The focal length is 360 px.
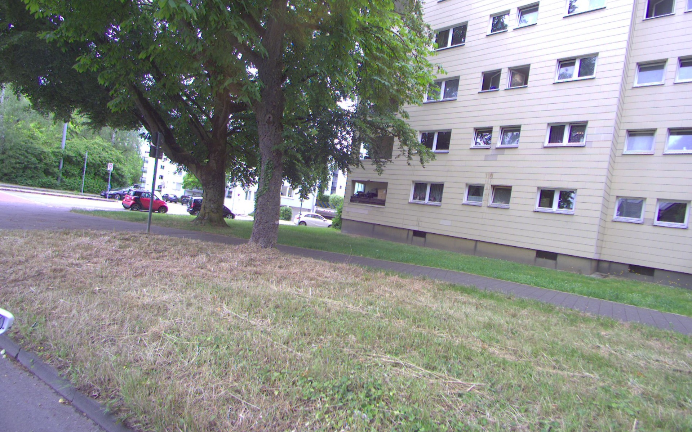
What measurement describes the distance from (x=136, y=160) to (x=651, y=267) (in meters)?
59.3

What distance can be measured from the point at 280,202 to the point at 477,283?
4998mm

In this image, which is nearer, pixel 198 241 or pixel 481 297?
pixel 481 297

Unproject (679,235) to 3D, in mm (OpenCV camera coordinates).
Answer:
(12310, 344, 13189)

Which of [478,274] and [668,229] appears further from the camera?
[668,229]

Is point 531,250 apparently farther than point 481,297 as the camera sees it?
Yes

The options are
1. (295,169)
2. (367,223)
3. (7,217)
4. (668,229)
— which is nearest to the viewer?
(7,217)

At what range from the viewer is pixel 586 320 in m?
5.83

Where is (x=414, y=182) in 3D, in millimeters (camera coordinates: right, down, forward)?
(3646, -2294, 19467)

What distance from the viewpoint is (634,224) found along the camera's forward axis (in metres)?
14.1

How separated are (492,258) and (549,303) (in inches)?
346

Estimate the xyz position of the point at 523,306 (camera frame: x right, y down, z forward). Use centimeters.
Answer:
(306, 135, 620)

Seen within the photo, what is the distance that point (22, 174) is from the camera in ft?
109

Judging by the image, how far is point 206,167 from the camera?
15.5 metres

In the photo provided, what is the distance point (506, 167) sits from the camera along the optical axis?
52.6 feet

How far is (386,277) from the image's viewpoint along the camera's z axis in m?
7.32

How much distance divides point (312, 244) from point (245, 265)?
22.5 ft

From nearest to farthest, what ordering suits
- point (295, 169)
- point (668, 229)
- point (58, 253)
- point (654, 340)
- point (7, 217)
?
point (654, 340) < point (58, 253) < point (7, 217) < point (668, 229) < point (295, 169)

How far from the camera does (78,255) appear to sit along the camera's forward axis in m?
5.90

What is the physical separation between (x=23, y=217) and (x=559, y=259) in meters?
19.9

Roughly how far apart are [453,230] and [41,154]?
39352 millimetres

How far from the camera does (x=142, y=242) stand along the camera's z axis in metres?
8.20

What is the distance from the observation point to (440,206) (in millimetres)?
18142
